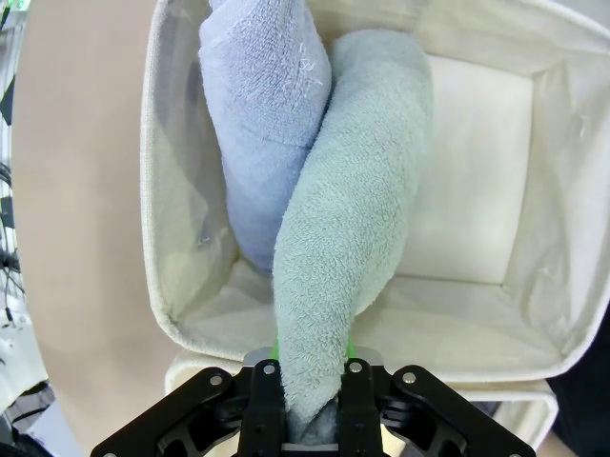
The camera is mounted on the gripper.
How far is the surface at (x=444, y=75) located from the surface at (x=329, y=96)? Reply in plain English.
The Euclidean distance from the surface at (x=444, y=75) to the surface at (x=329, y=96) measures 0.141 meters.
So how far away from us is the surface at (x=444, y=75) in this picture? Reply in plain English.
From where the picture was taken, the surface at (x=444, y=75) is about 0.255 meters away.
Guess how far the surface at (x=73, y=398) is from the lens. Reply in plain English.
The depth of the surface at (x=73, y=398) is 0.436 meters.
